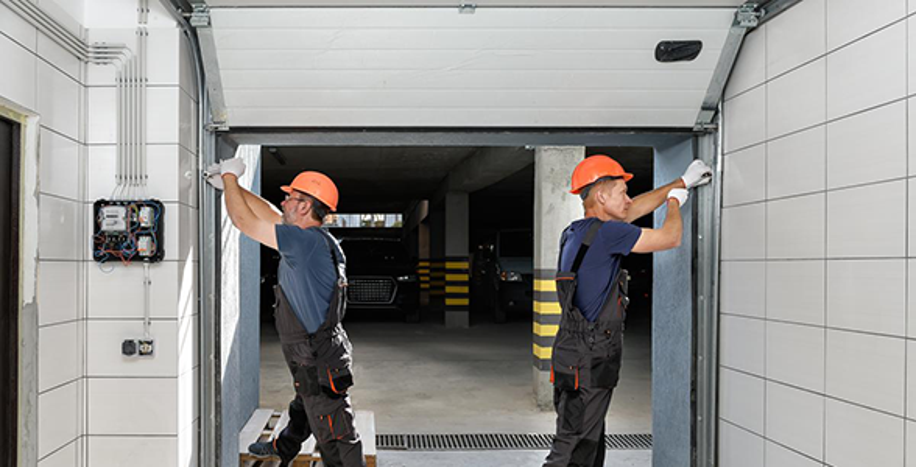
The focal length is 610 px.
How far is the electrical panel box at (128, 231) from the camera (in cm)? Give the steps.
Edge pixels: (93, 231), (164, 231)
Real size ≈ 30.3 cm
Apparent size = 164 - 93 = 71 px
Distance = focal length × real size / apparent size = 610 × 30.3 / 71 = 260.3 cm
